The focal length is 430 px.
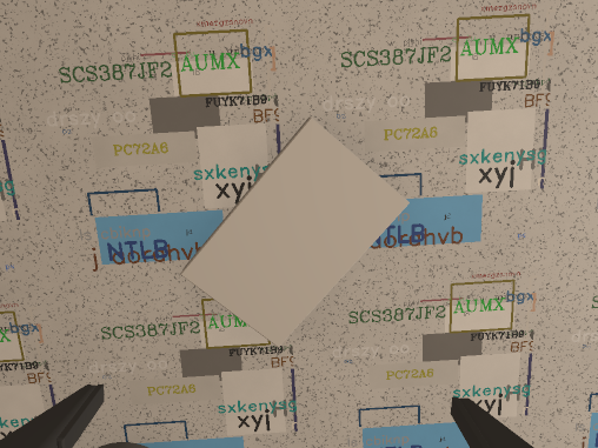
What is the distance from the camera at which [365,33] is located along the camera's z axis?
305 mm

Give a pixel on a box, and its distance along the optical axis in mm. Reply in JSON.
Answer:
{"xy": [294, 233], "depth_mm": 317}

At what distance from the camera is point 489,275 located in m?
0.355

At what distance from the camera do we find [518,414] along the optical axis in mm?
388

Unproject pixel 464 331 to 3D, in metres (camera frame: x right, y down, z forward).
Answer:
(0.137, 0.089, 0.366)

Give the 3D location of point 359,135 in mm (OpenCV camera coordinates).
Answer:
(45, -66, 322)

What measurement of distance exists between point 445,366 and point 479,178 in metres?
0.161

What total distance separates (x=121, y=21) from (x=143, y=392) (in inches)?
11.47

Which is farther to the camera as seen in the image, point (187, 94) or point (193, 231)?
point (193, 231)

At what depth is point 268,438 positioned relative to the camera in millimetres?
383

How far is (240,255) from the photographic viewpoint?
12.59 inches

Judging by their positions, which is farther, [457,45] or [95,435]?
[95,435]

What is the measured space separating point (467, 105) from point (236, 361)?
0.272 meters

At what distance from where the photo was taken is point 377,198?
12.35 inches

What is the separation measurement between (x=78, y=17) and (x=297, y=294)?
0.251 meters

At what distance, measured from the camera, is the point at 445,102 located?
0.319m

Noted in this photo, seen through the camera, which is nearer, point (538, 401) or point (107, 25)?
point (107, 25)

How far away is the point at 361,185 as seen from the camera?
31.1 centimetres
